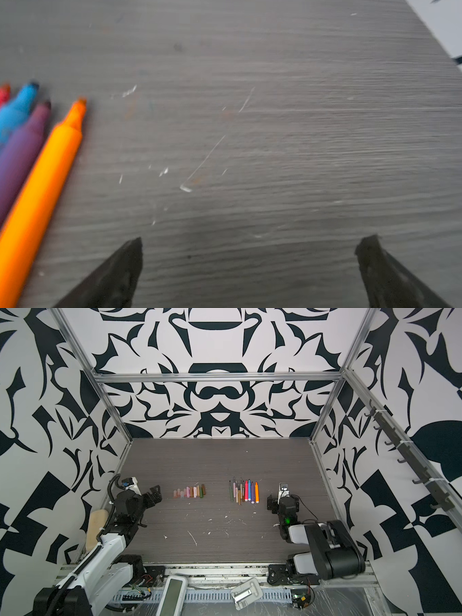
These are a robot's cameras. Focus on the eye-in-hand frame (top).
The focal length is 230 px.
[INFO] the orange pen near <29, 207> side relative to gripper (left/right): Left.
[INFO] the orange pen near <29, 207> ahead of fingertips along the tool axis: 32 mm.
